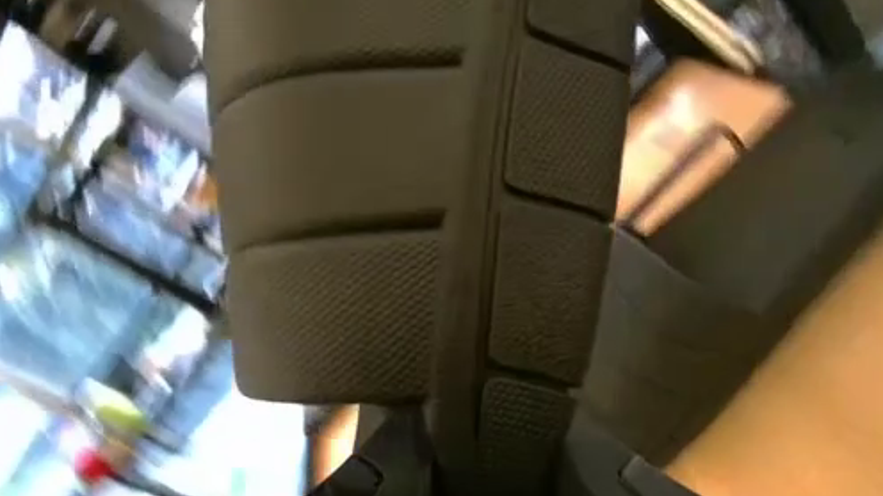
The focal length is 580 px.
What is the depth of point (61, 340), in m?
3.444
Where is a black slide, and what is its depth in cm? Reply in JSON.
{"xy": [422, 100], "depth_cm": 7.9}
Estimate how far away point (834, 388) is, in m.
0.231
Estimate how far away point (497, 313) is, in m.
0.078
